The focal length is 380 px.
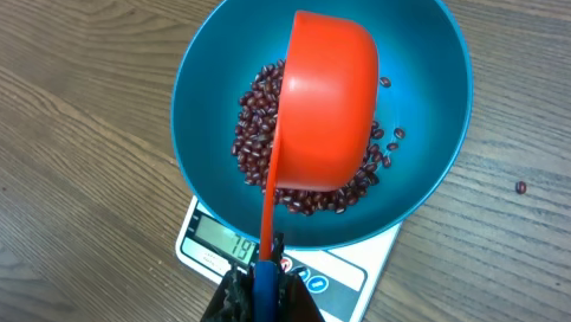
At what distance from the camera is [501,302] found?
0.251 meters

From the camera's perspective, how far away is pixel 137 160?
1.171 feet

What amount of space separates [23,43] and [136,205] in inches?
10.54

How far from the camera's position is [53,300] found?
35.7 centimetres

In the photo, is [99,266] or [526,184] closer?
[526,184]

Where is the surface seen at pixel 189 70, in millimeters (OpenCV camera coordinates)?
(-61, -58, 241)

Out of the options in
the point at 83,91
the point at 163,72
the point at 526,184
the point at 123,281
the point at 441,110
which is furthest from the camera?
the point at 83,91

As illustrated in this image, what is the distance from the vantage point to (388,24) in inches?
9.48

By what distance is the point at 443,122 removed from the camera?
214mm

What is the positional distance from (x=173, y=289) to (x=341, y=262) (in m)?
0.149

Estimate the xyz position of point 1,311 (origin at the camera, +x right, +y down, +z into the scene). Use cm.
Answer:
(-28.2, 15.0, 37.4)

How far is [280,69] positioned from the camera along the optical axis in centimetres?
27.7

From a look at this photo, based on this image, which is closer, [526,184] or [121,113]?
[526,184]

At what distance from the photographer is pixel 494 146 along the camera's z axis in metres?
0.269

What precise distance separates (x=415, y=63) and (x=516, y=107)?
89 millimetres

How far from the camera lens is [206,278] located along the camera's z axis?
0.314 m

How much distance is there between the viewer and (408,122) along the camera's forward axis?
0.248m

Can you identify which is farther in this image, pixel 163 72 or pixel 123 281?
pixel 163 72

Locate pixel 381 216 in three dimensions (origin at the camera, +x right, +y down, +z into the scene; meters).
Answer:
(0.053, 0.030, 0.216)

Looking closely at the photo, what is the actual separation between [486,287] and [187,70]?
0.238 metres

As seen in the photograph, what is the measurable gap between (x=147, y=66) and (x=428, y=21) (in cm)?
27.3

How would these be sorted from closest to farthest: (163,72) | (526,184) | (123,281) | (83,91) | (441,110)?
(441,110) < (526,184) < (123,281) < (163,72) < (83,91)

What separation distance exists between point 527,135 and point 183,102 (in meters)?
0.231
